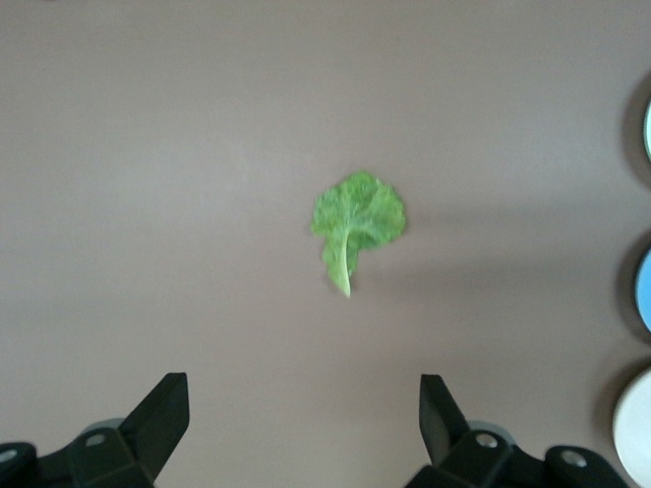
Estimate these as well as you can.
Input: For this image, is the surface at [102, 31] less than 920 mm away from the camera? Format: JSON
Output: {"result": true}
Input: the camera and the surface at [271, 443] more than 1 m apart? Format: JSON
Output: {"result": false}
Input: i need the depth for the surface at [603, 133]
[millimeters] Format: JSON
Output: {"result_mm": 540}
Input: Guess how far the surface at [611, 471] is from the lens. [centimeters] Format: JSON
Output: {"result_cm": 9.3}
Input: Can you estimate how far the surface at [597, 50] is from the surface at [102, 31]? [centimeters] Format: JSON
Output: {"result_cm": 68.4}
